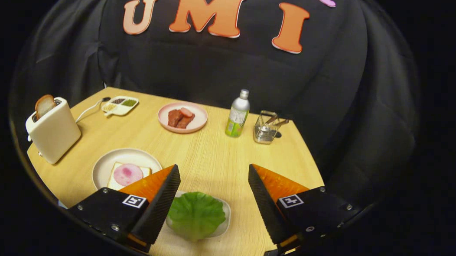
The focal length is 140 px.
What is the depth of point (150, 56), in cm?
73.4
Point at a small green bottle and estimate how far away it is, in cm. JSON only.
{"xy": [240, 105], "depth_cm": 44.3}
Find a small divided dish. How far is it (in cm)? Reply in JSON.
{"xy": [120, 105], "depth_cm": 55.7}
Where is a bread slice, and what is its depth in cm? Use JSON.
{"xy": [113, 185], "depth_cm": 22.0}
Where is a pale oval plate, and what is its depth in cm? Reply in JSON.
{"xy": [197, 122], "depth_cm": 55.6}
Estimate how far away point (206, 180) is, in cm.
32.5
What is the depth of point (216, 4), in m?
0.497
